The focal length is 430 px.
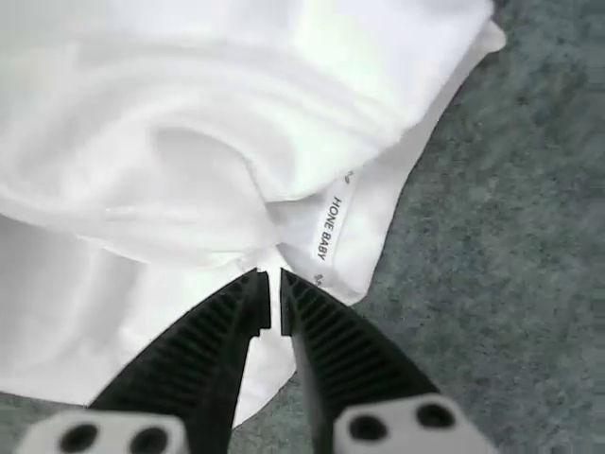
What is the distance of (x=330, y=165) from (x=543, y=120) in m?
0.082

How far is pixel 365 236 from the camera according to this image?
0.181 m

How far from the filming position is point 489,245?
0.596ft

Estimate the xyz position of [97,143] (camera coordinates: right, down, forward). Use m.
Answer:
(-0.066, -0.025, 0.142)

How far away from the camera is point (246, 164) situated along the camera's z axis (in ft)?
0.476

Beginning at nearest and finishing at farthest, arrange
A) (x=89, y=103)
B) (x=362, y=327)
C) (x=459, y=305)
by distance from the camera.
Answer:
(x=362, y=327), (x=89, y=103), (x=459, y=305)

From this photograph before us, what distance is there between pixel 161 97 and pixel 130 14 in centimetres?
3.3

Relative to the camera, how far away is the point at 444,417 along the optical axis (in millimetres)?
76

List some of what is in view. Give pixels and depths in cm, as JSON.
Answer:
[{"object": "narrow sewn label", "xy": [330, 228], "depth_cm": 18.0}]

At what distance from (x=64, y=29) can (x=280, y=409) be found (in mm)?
200

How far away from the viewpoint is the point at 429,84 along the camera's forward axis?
0.128 m

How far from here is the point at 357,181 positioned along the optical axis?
0.170 metres

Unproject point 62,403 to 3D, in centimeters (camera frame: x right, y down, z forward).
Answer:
(-12.9, 10.1, 23.7)

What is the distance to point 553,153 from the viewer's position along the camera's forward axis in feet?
0.534

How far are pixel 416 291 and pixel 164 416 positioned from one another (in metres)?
0.139

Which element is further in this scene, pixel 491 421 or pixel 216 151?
pixel 491 421

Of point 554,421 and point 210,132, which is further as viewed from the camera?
point 554,421

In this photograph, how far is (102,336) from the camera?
0.696 feet
